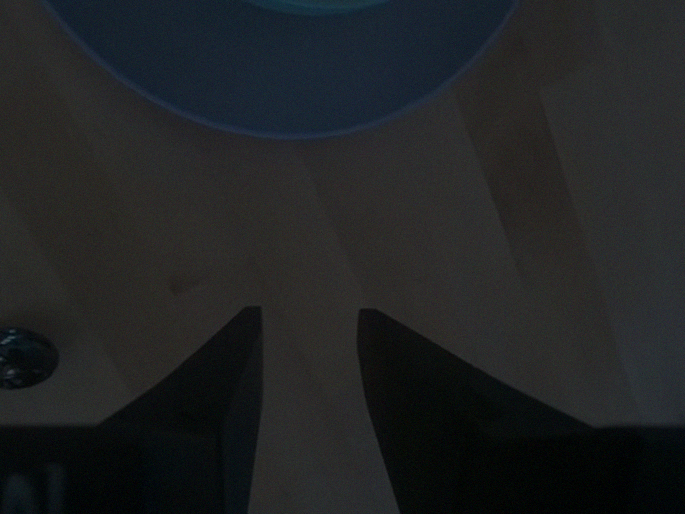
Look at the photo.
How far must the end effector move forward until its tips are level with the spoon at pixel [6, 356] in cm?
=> Roughly 11.2 cm ahead of the tips.
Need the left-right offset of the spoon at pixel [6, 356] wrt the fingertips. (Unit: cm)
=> About 15.2 cm to the left, I think.
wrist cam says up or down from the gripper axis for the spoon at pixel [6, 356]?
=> Down, toward the spoon at pixel [6, 356].
